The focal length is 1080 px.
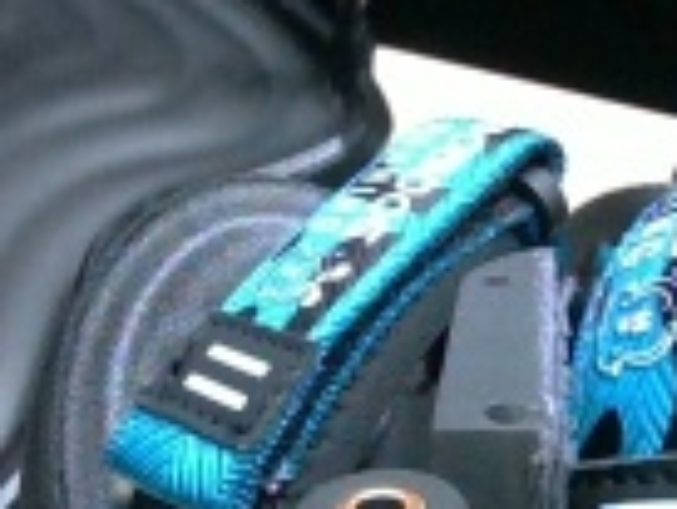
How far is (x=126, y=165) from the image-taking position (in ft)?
1.088

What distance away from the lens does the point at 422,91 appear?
62.0 centimetres

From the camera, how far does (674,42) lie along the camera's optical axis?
55.90 inches

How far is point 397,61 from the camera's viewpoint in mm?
651

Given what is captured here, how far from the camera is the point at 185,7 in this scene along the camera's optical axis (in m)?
0.389

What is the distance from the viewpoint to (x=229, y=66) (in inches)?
14.91

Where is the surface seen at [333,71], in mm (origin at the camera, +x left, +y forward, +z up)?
(0, 394, 65)

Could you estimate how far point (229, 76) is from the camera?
0.375 metres

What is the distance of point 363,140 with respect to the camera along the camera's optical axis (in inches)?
14.20

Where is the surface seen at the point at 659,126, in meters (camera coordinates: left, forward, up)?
(-0.184, 0.596, 0.074)

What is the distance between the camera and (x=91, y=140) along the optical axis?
33.3 cm

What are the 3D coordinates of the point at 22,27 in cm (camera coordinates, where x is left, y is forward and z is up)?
(9.2, 35.4, 6.9)
